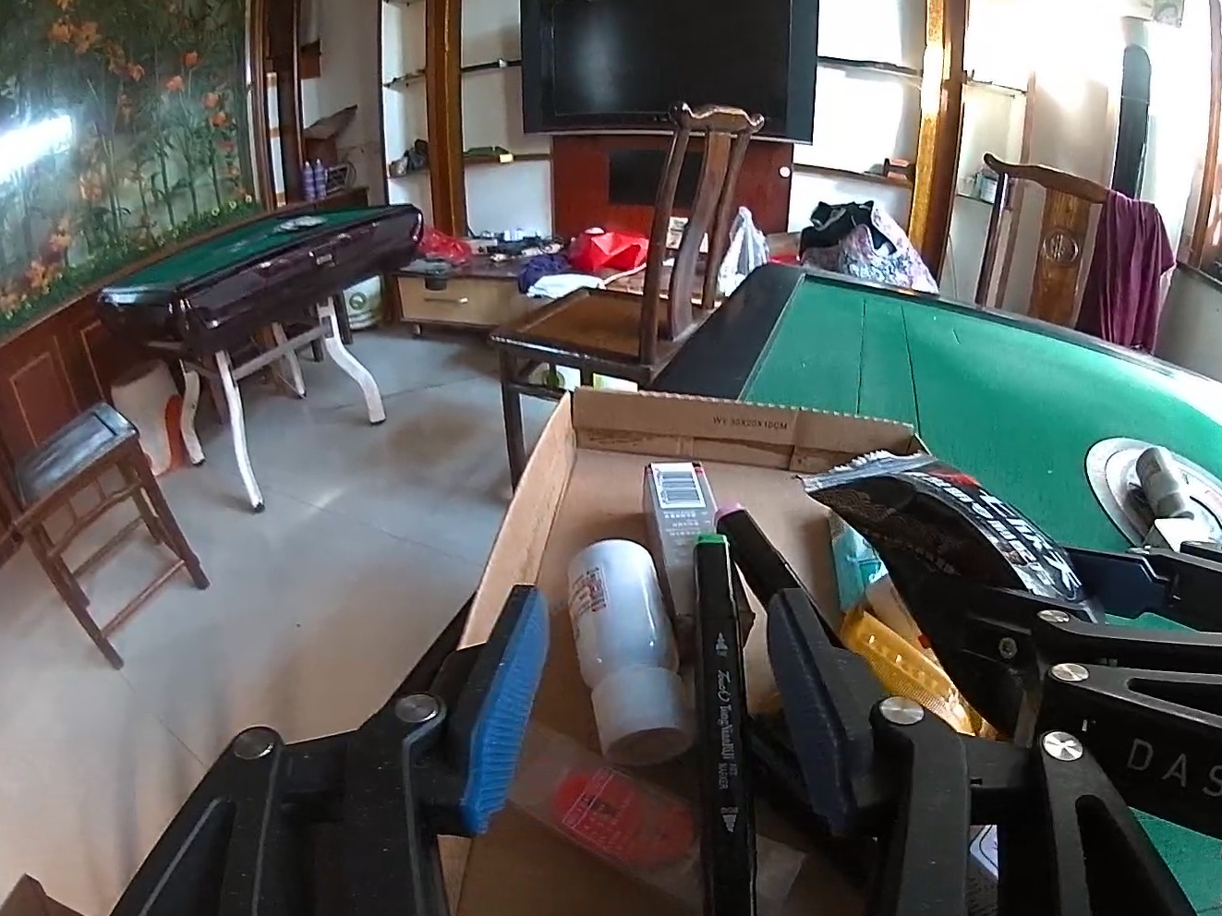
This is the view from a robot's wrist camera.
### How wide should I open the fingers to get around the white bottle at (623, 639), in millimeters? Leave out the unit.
31

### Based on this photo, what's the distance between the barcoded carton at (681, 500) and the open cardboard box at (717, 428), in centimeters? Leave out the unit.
8.4

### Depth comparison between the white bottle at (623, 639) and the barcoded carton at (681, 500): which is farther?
barcoded carton

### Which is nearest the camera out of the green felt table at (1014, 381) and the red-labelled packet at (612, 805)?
red-labelled packet

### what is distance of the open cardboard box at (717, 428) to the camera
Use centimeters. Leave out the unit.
31.4

